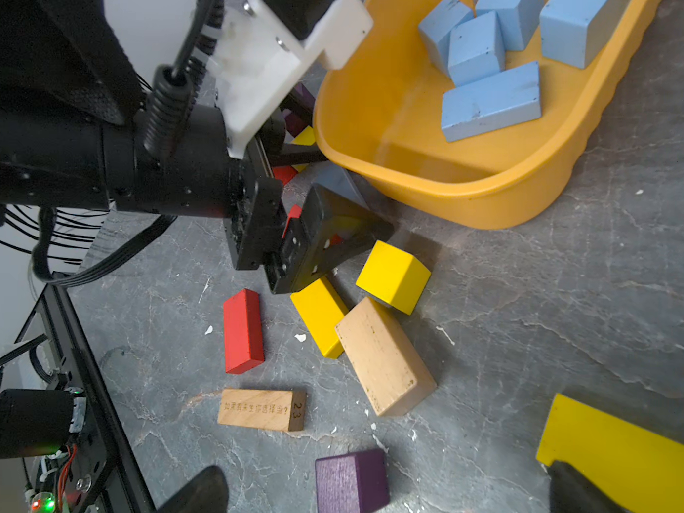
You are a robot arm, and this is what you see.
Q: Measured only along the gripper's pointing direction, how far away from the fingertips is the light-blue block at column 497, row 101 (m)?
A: Around 0.172m forward.
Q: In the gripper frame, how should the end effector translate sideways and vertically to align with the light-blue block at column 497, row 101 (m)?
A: It's 0.067m right and 0.094m up in the gripper's frame.
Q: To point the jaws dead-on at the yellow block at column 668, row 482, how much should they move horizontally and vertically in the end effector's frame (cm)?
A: The sideways and vertical offset from the gripper's axis to the yellow block at column 668, row 482 is 10.8cm right and 3.0cm down.
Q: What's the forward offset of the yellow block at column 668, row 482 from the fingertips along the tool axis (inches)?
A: 0.8in from the fingertips.
